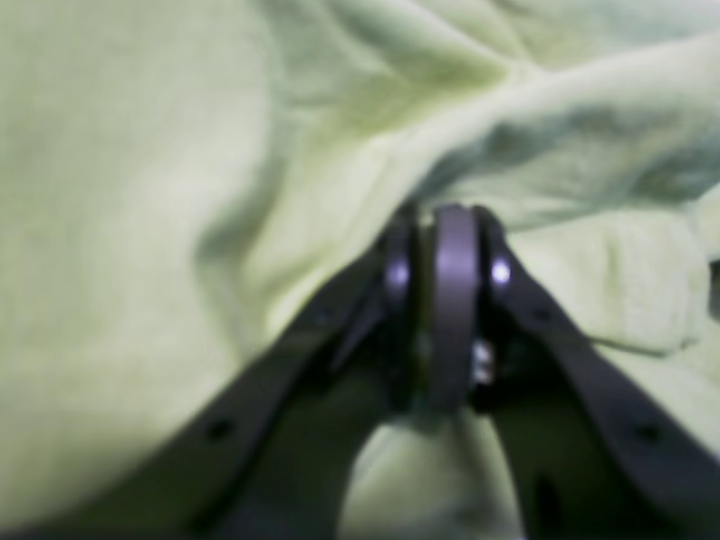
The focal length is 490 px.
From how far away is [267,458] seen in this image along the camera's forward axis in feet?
0.210

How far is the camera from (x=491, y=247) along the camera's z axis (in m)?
0.095

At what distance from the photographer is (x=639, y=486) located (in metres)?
0.050

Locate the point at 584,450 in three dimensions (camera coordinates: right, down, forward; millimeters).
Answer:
(30, 24, 62)

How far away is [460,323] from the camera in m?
0.091

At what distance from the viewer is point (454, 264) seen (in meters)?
0.091

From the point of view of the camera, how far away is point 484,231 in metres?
0.098

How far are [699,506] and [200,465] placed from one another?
0.182 ft

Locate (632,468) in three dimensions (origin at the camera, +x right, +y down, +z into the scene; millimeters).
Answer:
(31, 23, 52)

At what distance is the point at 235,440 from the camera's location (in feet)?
0.207

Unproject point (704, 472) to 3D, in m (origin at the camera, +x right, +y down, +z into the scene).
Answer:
(0.040, 0.023, 0.051)

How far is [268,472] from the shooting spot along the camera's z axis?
0.064 m

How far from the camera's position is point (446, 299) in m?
0.091
